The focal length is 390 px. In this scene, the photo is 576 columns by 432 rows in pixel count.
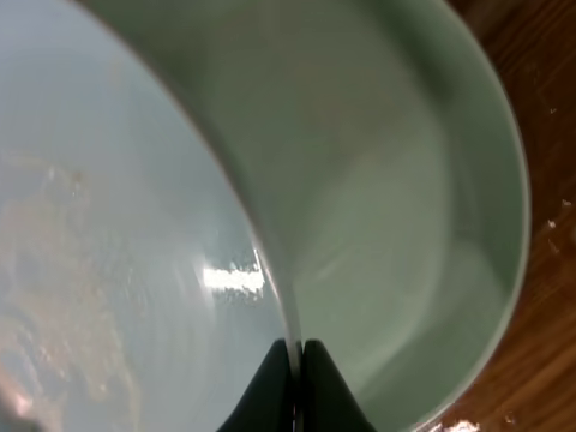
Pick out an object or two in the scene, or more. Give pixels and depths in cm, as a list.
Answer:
- pale-blue plate (73, 217): 12.3 cm

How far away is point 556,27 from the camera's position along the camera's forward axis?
0.350ft

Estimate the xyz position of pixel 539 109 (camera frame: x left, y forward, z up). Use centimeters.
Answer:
(-7.4, 11.1, 3.1)

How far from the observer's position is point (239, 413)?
0.061 meters

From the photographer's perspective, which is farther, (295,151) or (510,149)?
(295,151)

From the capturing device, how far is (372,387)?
0.144 m

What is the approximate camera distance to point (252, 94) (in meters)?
0.135

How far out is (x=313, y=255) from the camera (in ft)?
0.464

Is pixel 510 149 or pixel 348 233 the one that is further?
pixel 348 233

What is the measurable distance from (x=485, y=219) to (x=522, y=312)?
3.3 cm

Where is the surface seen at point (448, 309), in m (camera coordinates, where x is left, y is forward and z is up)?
(-0.054, 0.130, -0.032)

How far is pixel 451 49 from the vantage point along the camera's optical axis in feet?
0.374

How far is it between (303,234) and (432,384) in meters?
0.070

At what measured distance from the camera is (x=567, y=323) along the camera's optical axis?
0.120 metres

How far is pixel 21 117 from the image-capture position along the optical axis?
0.404 feet

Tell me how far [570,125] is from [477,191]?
3.1 cm

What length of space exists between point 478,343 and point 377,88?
0.299ft
